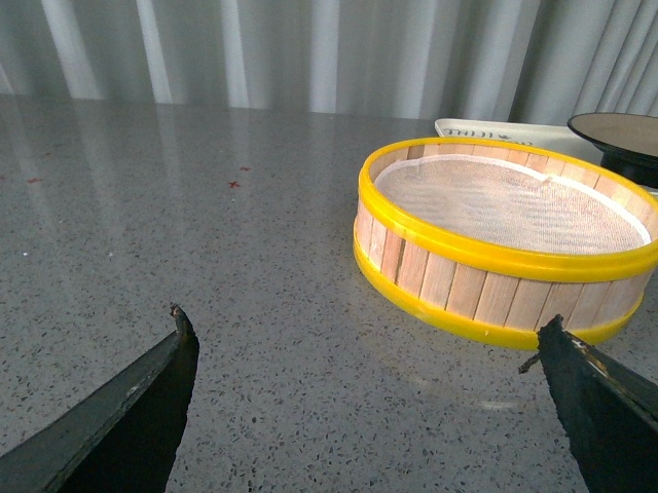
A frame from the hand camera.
the basket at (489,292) left/right from fingers ... 83mm to the right.
the basket distance along gripper axis ... 113mm.
